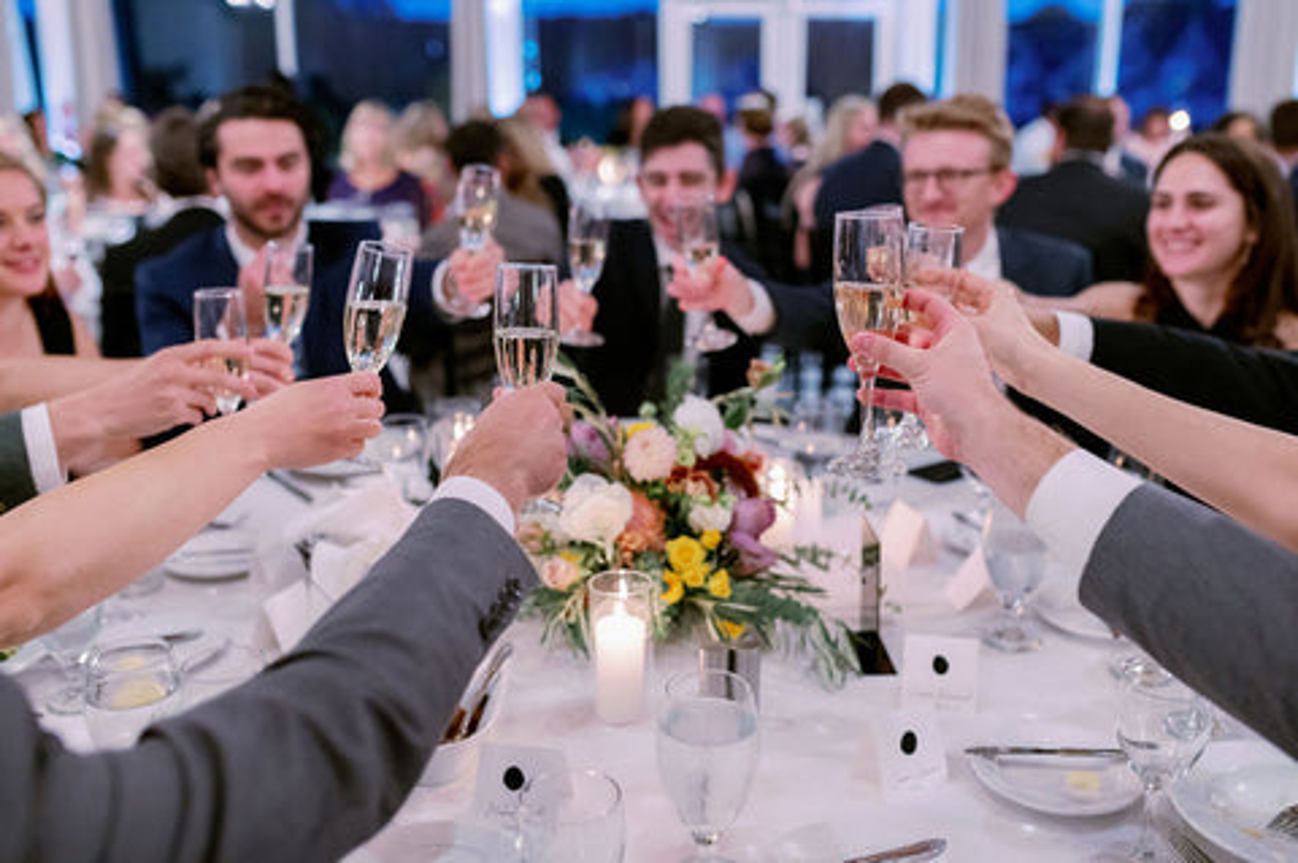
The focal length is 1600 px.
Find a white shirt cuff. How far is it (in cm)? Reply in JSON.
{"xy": [1077, 509], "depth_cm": 119.8}
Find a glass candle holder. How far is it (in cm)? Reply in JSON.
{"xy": [620, 642], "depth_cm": 150.8}
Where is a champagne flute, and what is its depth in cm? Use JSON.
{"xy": [866, 309], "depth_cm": 156.8}
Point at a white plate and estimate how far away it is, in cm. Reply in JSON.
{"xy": [1061, 783], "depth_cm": 140.0}
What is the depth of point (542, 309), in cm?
156.2
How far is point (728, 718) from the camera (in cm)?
130.3
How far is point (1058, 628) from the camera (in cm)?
172.7
